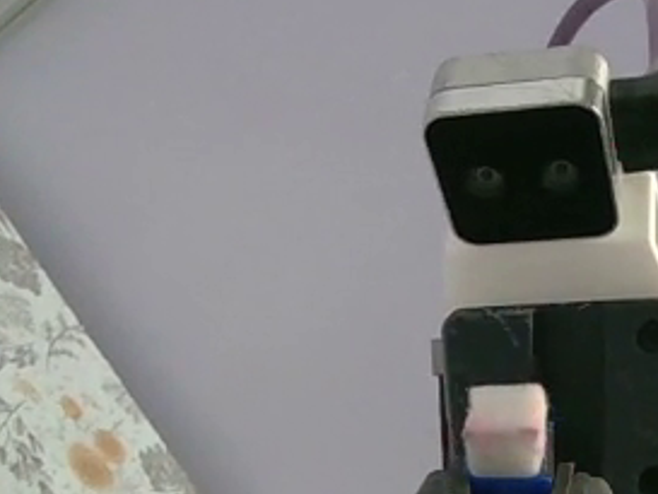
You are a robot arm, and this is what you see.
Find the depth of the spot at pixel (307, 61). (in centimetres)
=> Approximately 87.4 cm.
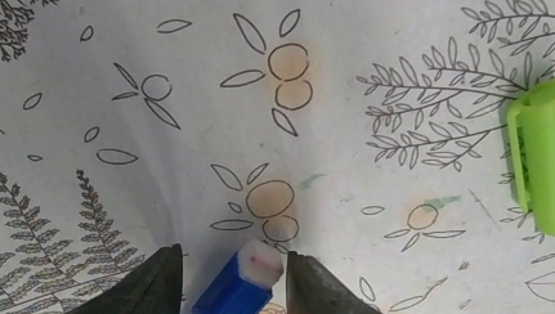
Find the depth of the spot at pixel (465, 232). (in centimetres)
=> Approximately 15.9 cm.
